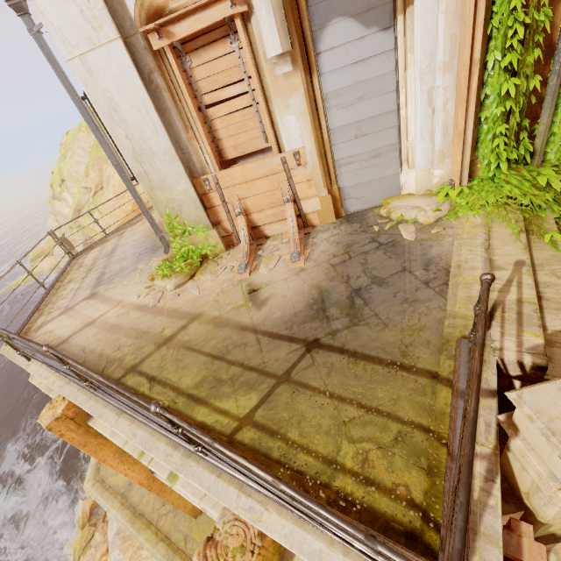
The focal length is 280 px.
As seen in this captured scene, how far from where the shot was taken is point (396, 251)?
14.8 ft

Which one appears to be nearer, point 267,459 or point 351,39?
point 267,459

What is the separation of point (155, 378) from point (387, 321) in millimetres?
3192

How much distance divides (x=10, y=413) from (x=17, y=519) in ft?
26.2

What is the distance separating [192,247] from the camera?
6.14 meters

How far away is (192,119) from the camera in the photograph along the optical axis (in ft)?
16.5

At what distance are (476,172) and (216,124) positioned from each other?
477 cm

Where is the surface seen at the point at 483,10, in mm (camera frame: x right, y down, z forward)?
(2638, -3504, 3646)

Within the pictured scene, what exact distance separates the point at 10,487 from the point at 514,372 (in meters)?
20.7

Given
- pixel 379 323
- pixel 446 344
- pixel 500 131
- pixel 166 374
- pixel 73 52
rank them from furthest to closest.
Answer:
1. pixel 500 131
2. pixel 73 52
3. pixel 166 374
4. pixel 379 323
5. pixel 446 344

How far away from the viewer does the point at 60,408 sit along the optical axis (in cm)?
456

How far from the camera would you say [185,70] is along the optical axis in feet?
15.2

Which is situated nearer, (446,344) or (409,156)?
(446,344)

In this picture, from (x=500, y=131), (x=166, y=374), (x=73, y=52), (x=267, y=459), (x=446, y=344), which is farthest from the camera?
(x=500, y=131)

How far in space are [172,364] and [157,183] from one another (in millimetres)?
3453

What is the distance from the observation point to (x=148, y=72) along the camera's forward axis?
14.8 ft

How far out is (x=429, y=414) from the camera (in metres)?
2.54

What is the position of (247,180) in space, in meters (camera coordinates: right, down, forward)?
(-0.64, -1.95, 5.45)

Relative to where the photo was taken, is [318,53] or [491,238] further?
[318,53]

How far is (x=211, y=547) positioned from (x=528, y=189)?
20.9 ft

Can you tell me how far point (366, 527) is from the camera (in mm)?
2014

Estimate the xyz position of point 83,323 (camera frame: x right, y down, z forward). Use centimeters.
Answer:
(-394, 87, 562)

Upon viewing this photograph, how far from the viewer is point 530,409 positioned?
1791 mm
